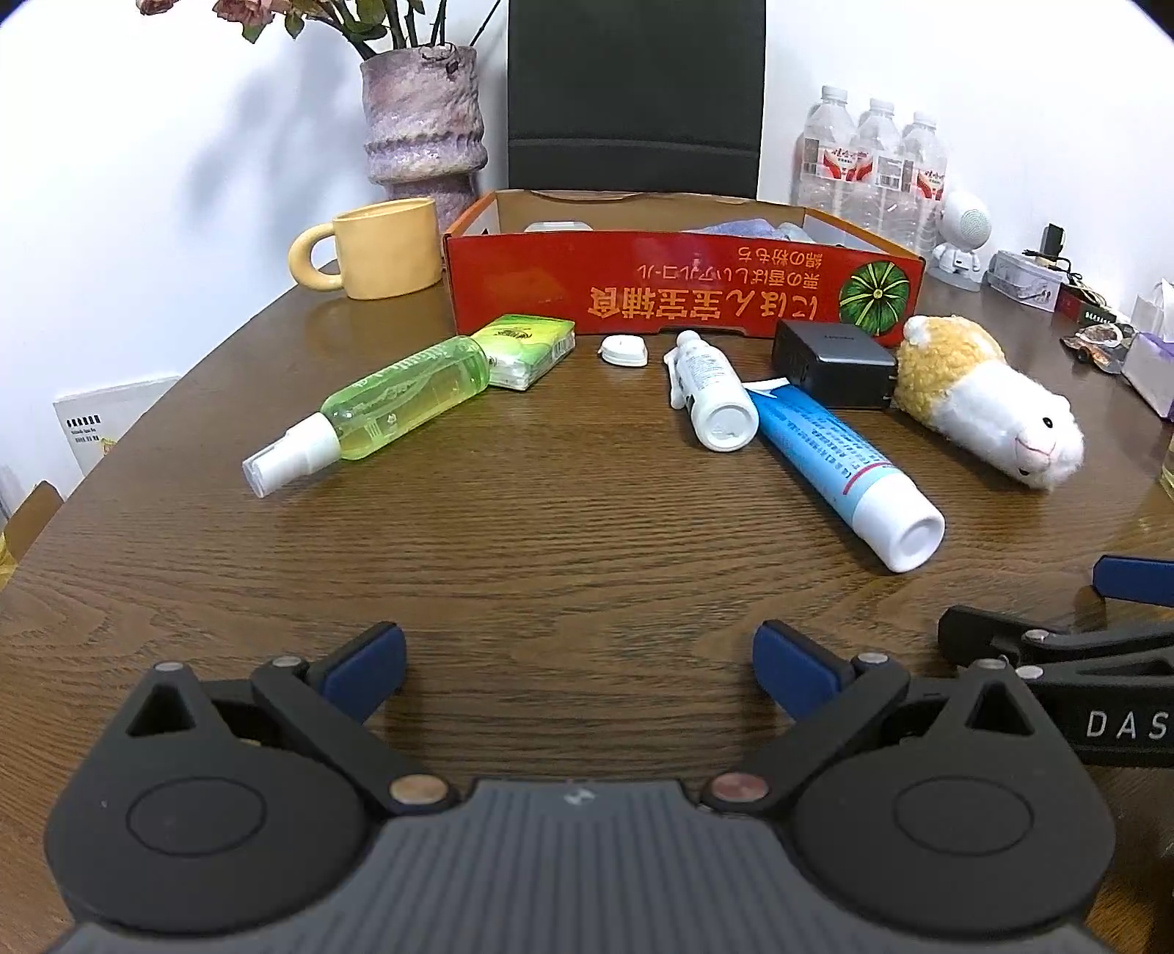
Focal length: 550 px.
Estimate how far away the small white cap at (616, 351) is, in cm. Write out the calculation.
Physical span ≈ 2.8 cm
Edges: (598, 351), (647, 351)
Span in the image = 647 - 598 = 49 px
Depth = focal length × physical span / span in the image = 550 × 2.8 / 49 = 31.4 cm
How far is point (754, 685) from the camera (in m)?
0.15
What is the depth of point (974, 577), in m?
0.17
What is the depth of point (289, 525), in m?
0.20
